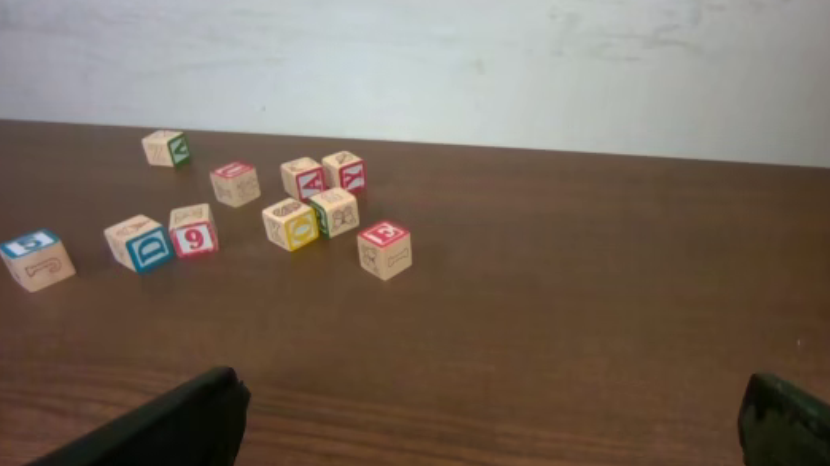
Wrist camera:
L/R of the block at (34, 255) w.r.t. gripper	left
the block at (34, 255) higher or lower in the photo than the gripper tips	higher
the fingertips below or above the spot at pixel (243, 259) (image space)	below
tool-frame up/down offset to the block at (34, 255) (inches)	4.5 down
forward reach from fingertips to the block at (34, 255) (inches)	9.8
